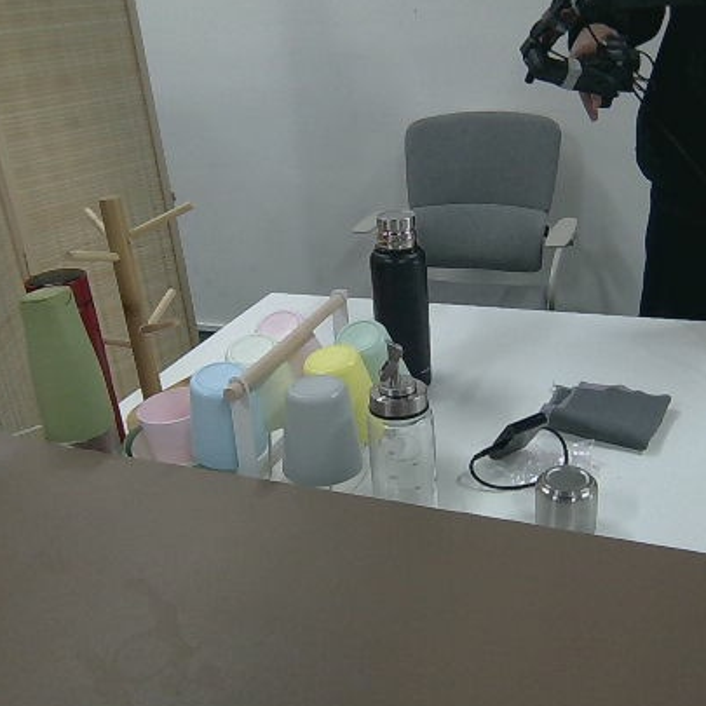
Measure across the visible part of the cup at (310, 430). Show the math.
Real size ≈ 6.0 cm
Endpoints: (286, 430), (354, 430)
Apparent size = 354 - 286 = 68 px
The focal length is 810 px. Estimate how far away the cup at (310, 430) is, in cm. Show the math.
Depth = focal length · real size / apparent size = 810 · 6.0 / 68 = 71.5 cm
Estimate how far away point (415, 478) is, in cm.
70.6
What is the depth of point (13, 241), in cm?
162.1
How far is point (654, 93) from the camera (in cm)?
130.1
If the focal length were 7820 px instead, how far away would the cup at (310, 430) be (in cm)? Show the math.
Depth = focal length · real size / apparent size = 7820 · 6.0 / 68 = 690.0 cm
